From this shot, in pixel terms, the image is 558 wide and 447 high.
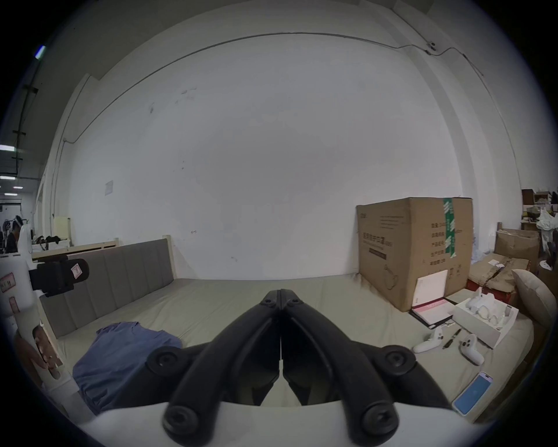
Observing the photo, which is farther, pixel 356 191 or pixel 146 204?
pixel 146 204

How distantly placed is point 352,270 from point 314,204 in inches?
22.47

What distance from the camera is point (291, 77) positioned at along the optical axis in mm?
1108

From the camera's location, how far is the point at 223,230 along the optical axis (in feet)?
3.907

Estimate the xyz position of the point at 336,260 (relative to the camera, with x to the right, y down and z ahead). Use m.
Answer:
(0.418, 0.268, 1.141)

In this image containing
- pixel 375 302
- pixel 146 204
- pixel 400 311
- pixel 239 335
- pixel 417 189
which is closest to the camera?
pixel 239 335

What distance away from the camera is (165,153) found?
3.960ft

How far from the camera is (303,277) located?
1158mm

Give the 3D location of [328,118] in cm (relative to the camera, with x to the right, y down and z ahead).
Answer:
(39.6, -82.9, 110.2)

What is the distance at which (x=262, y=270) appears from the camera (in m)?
1.179

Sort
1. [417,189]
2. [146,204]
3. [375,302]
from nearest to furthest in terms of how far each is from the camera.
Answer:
1. [375,302]
2. [417,189]
3. [146,204]

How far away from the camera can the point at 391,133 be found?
105.2 centimetres

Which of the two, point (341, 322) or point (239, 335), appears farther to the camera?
point (341, 322)

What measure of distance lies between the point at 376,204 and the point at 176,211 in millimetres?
1460

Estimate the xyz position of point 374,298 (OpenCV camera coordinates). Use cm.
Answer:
(49.0, 38.3, 69.6)

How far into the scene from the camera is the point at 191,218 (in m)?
1.206

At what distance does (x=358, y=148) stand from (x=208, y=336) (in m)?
1.475

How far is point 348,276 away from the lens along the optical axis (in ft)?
3.480

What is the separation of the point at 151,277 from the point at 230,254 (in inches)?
25.03

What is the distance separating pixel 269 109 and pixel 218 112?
443 mm

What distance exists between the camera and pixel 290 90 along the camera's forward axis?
1115 mm

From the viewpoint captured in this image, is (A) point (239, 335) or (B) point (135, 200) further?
(B) point (135, 200)

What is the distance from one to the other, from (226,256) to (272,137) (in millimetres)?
964
